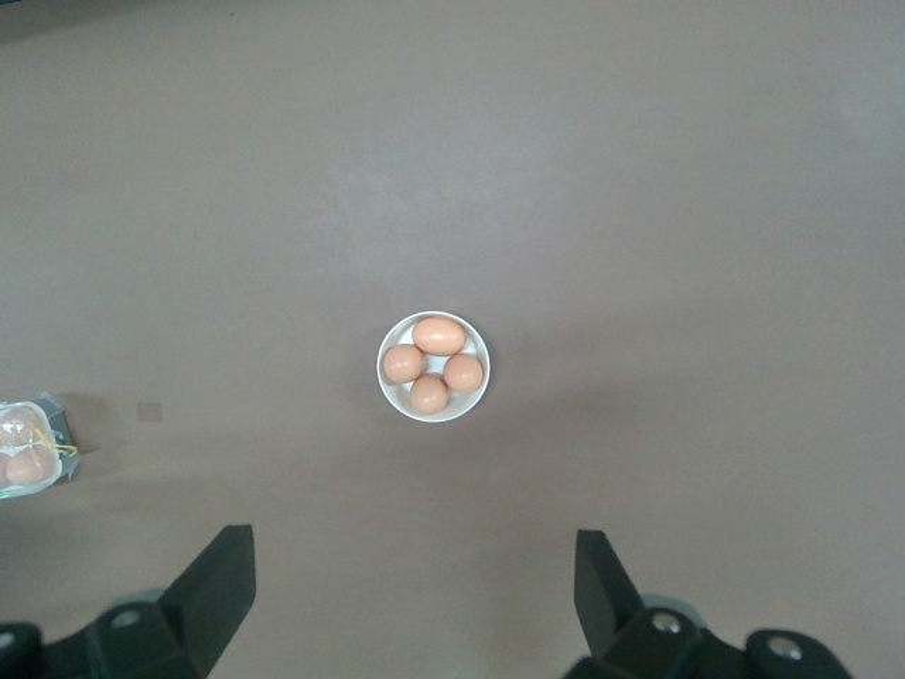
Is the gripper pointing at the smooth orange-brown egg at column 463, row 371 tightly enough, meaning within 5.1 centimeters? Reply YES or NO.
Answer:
YES.
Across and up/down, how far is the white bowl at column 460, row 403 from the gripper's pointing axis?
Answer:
It's 1.9 centimeters to the right and 5.5 centimeters down.
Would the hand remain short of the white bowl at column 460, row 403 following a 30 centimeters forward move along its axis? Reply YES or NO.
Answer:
YES.
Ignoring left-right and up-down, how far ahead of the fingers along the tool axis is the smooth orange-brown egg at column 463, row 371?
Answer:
40.9 centimeters ahead.
